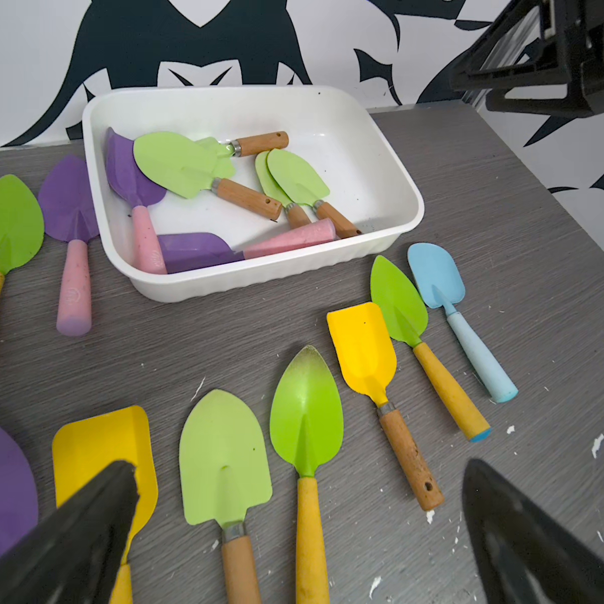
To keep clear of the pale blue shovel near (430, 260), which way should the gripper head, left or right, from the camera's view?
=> left
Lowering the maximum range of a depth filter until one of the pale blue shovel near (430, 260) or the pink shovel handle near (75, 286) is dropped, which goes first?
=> the pale blue shovel
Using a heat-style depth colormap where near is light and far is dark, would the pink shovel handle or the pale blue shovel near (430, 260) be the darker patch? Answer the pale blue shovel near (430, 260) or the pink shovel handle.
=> the pale blue shovel
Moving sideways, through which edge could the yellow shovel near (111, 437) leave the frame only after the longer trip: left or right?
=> right
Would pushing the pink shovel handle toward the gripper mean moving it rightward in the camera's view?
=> yes
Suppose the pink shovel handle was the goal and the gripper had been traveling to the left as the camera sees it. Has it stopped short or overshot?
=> stopped short
